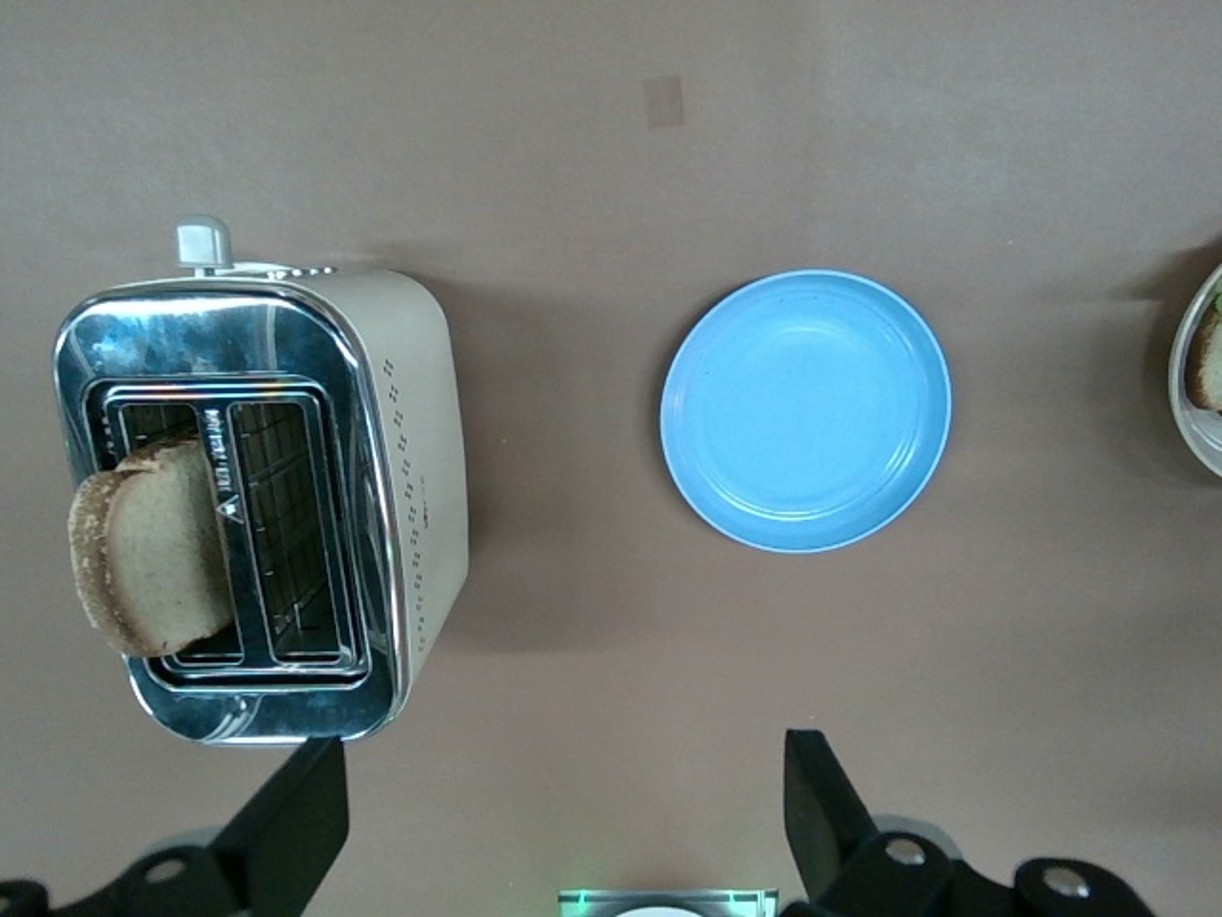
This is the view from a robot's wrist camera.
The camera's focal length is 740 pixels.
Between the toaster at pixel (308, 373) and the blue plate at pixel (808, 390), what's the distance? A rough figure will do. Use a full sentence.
The straight-line distance between the toaster at pixel (308, 373) and the blue plate at pixel (808, 390) is 0.33 meters.
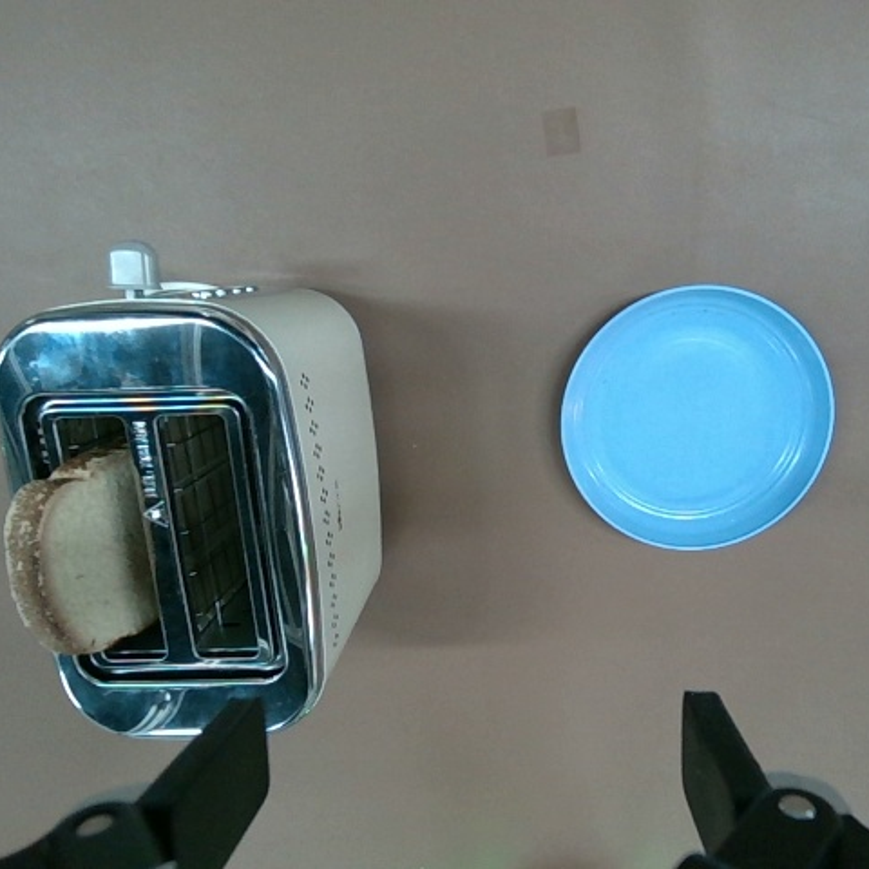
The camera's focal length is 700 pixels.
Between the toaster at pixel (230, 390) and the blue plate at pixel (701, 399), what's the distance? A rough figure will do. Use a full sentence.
The straight-line distance between the toaster at pixel (230, 390) and the blue plate at pixel (701, 399) is 0.33 meters.
